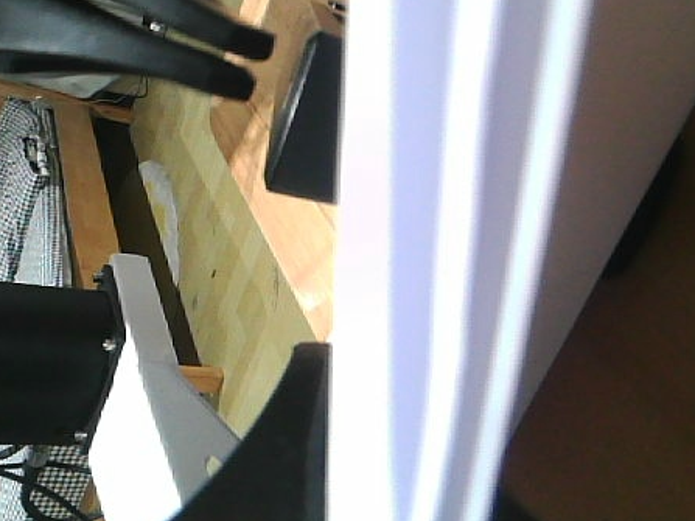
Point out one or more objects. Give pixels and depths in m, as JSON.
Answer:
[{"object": "stapler", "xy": [307, 122], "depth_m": 0.133}, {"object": "paper", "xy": [462, 168], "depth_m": 0.059}]

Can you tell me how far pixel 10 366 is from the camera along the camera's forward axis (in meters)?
0.432

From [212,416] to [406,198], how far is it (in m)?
0.405

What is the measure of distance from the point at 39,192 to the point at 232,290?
2.747 ft

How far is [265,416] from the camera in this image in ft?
0.305

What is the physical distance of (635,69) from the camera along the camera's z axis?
131 mm

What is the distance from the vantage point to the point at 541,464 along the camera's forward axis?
0.199 meters

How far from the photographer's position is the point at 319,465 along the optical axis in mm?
82

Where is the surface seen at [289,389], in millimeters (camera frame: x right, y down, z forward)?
(-7, 16, 100)

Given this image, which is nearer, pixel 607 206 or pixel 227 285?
pixel 607 206

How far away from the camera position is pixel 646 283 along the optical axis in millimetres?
179

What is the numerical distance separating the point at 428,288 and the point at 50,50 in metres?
0.112

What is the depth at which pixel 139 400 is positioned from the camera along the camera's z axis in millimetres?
435

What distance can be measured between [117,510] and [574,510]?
1.108 ft

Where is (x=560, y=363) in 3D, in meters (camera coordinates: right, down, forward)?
(0.054, 0.026, 0.199)

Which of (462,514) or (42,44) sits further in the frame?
(42,44)

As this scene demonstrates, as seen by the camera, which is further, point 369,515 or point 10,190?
point 10,190

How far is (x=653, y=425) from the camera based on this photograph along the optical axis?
0.566 feet
